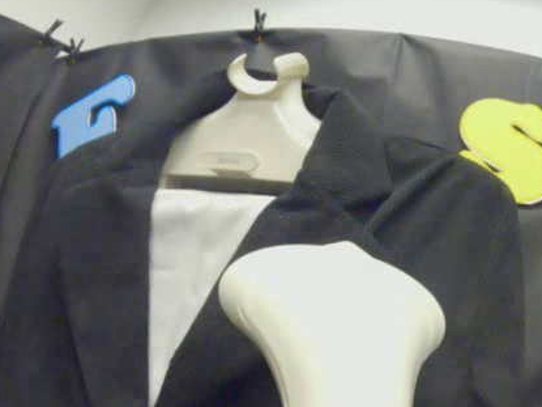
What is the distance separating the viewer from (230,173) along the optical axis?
0.297 m

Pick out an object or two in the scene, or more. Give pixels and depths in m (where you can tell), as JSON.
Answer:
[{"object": "pale hanger", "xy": [254, 128]}, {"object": "white panel", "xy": [192, 266], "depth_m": 0.264}, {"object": "dark suit jacket", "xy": [81, 357]}]

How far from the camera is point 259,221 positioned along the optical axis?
257 mm

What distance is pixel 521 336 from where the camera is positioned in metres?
0.215

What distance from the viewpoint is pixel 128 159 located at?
0.997ft

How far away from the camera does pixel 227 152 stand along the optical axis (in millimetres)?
305

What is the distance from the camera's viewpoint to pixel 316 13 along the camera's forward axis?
0.944 meters

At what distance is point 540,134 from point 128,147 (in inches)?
28.53

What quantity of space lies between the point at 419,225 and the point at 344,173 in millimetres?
62

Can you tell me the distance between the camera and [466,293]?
231 millimetres

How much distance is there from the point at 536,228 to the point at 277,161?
0.579 meters

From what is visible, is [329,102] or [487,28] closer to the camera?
[329,102]

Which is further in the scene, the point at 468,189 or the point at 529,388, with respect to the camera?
the point at 529,388

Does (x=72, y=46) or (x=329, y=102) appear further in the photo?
(x=72, y=46)

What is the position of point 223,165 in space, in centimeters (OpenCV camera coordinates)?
(-3.4, -3.2, 30.1)

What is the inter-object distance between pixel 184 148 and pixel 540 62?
31.97 inches

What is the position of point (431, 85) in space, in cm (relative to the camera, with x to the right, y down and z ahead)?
(30.1, -29.0, 78.1)

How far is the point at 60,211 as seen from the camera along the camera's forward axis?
0.948ft
